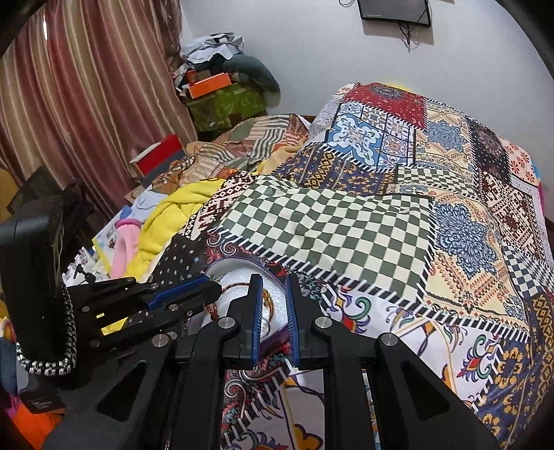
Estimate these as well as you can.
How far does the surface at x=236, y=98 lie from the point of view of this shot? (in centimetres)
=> 127.6
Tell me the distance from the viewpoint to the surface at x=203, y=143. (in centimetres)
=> 88.3
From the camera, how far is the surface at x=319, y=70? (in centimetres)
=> 110.2
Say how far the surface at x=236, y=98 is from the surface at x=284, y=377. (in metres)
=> 1.547
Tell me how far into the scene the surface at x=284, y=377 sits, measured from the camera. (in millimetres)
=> 149
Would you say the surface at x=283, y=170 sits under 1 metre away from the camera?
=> yes
